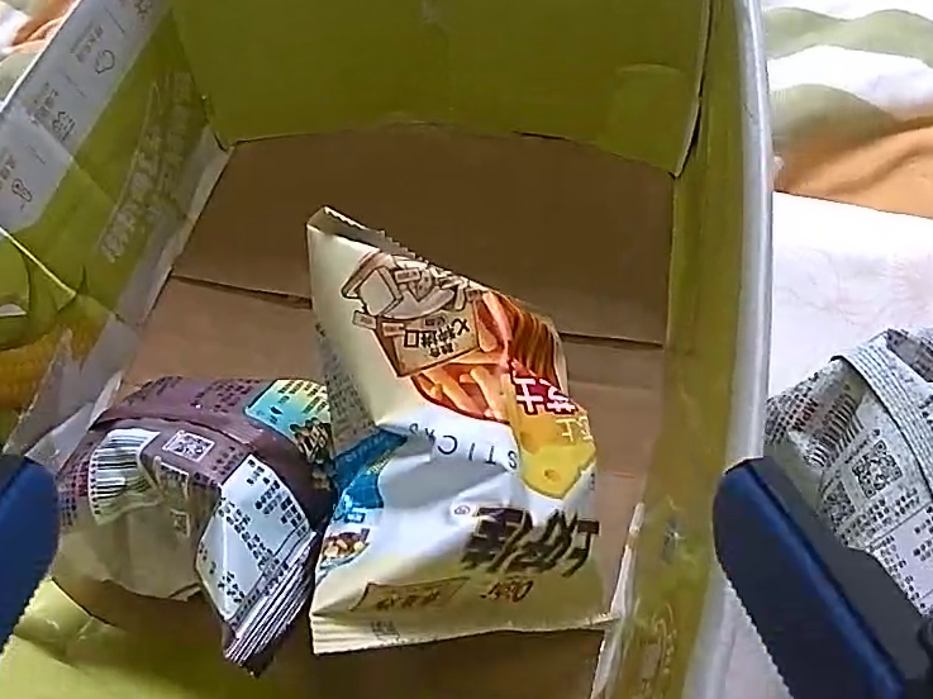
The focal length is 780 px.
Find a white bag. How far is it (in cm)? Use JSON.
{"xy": [455, 459], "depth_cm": 18.6}
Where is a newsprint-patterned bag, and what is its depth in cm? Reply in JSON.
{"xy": [910, 459], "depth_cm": 18.4}
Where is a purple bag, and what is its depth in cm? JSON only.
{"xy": [189, 497], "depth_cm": 21.1}
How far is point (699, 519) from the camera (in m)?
0.157
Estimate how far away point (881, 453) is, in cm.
18.9
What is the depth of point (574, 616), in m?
0.216
